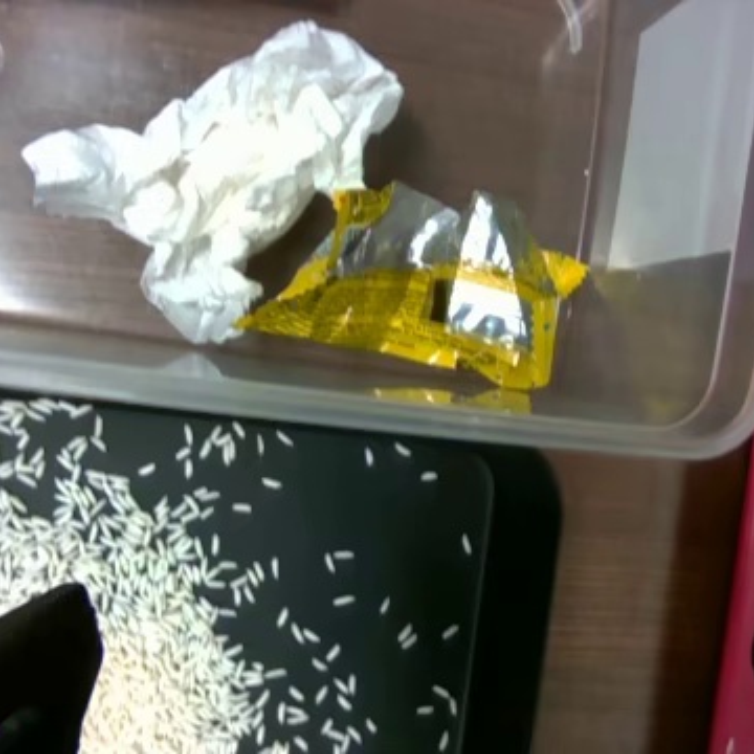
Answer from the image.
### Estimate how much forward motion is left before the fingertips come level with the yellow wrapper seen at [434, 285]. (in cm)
10.8

